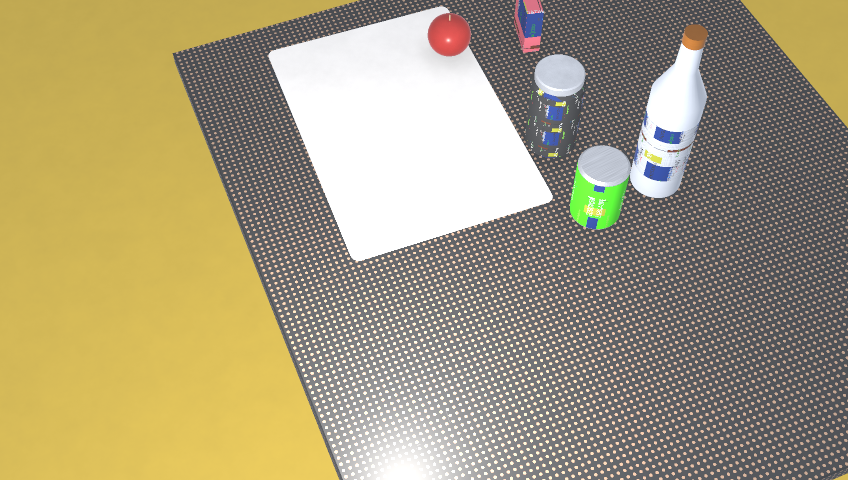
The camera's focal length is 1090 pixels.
the jar at (x=555, y=106) camera range	1.6 m
further back: the bottle at (x=671, y=120) or the box at (x=529, y=24)	the box
the box at (x=529, y=24) / the bottle at (x=671, y=120) distance	0.4 m
